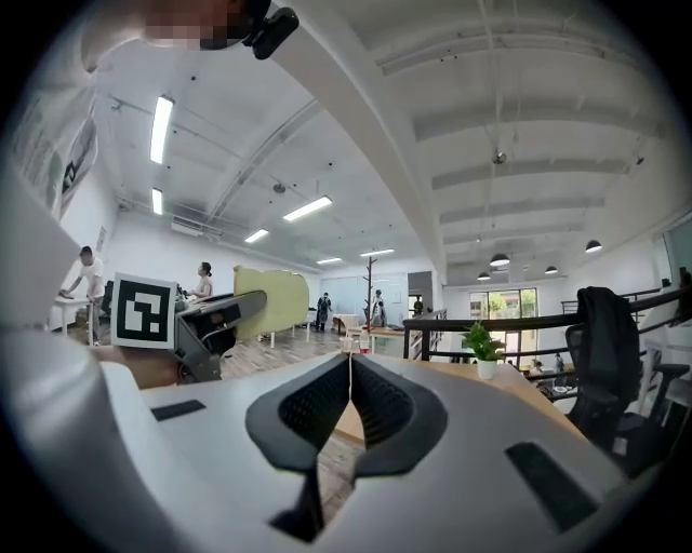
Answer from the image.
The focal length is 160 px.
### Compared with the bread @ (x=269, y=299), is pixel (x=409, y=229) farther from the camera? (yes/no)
Yes.

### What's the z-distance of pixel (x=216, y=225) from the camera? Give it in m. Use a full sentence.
Pixel (x=216, y=225) is at a depth of 4.290 metres.

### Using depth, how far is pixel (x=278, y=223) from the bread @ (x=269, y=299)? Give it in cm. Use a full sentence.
The vector from pixel (x=278, y=223) to the bread @ (x=269, y=299) has a length of 561.4 centimetres.

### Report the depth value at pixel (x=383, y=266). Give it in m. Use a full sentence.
Seen from the camera, pixel (x=383, y=266) lies at a depth of 6.263 metres.

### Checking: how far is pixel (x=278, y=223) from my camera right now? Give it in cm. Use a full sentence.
Relative to the camera, pixel (x=278, y=223) sits at a depth of 505.6 centimetres.

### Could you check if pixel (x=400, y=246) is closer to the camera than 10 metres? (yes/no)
Yes.

